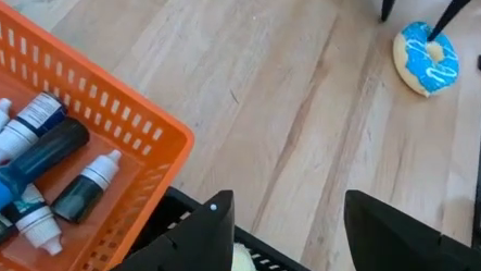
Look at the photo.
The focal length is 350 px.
Would the donut @ [425, 60] need a longer hook than the cap @ [17, 137] to pull it in to the camera? Format: JSON
=> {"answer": "yes"}
From the camera's viewpoint, on which side of the cap @ [17, 137] is the donut @ [425, 60] located: right or left? Format: JSON
=> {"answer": "right"}
Cropping away the lower part of the picture bit by bit, which of the donut @ [425, 60] or the cap @ [17, 137] is the last to remain? Format: JSON
=> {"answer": "the donut"}
When listing objects in order starting from the image's left edge, does the cap @ [17, 137] come before or after the gripper? Format: JSON
=> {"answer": "before"}
If a vertical line through the gripper splits the frame and I delete the piece lacking the donut @ [425, 60], is it the left or right piece that gets deleted? Format: JSON
=> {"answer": "left"}
